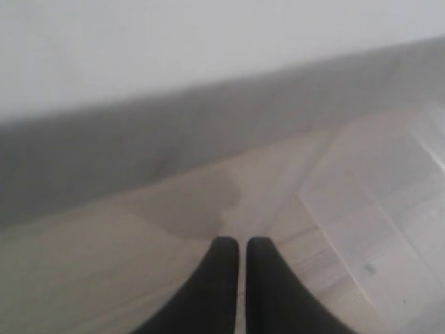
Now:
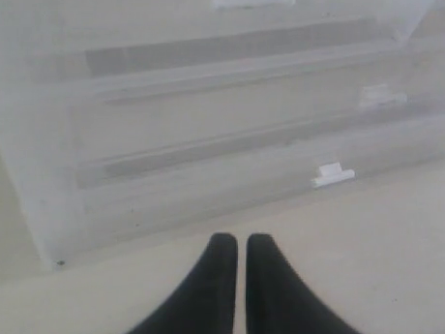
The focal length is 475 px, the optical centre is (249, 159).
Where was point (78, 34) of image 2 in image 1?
out of view
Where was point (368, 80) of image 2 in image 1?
hidden
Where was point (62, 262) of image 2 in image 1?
out of view
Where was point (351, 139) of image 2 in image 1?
hidden
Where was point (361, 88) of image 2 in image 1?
hidden
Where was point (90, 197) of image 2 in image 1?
out of view
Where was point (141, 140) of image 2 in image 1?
out of view
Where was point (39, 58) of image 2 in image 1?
out of view
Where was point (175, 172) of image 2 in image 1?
out of view
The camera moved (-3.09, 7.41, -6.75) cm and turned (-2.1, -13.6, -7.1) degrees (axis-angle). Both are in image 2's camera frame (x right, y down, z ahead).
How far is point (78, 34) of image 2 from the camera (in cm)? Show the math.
In image 1: out of view, so can't triangulate
Estimated depth ≈ 15.0 cm
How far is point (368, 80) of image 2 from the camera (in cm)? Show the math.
In image 1: hidden, so can't triangulate
Estimated depth ≈ 23.3 cm
